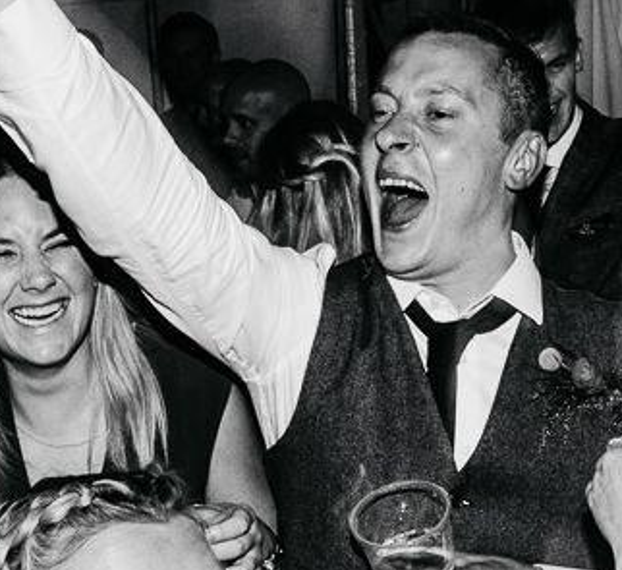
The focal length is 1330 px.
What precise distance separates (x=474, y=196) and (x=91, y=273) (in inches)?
27.7

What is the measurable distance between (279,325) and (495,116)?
1.72 feet

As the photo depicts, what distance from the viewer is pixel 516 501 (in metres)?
2.09

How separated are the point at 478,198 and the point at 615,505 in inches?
28.5

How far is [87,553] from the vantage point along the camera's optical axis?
5.68 feet

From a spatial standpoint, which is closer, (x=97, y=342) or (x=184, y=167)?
(x=184, y=167)

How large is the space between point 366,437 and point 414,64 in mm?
643

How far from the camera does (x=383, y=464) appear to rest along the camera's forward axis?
2.07 meters

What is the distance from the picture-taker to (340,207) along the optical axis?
9.97ft

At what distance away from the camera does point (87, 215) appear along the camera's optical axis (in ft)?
6.12

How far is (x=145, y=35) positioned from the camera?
8.27 meters

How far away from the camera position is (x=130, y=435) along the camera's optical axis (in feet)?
7.99

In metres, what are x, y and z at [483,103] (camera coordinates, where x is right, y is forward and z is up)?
(0.29, 2.23, 0.31)

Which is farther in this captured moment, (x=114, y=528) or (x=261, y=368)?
(x=261, y=368)

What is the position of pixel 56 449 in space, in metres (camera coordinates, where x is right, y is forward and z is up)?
(-0.46, 2.43, -0.30)

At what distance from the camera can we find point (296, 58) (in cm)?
764

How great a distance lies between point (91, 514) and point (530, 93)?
42.6 inches

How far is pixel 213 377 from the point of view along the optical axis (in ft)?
8.26

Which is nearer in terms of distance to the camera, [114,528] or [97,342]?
[114,528]

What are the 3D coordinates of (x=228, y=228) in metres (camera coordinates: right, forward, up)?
(-0.12, 2.01, 0.08)

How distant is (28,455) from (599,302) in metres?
1.05
